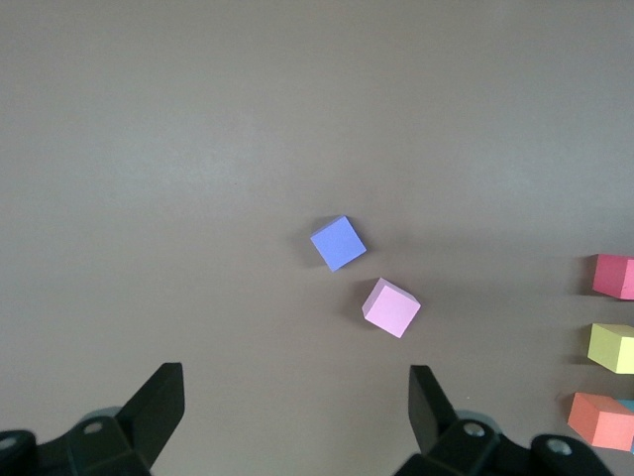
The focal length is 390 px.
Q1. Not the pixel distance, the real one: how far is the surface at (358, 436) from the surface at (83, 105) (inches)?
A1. 27.8 in

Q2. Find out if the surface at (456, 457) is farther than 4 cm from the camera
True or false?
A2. true

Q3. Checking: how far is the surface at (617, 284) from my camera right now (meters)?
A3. 0.584 m

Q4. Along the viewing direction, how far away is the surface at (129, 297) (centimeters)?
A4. 63.1 cm

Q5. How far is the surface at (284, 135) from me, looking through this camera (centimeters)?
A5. 60.5 cm

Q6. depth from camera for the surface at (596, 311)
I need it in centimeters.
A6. 64.5 cm

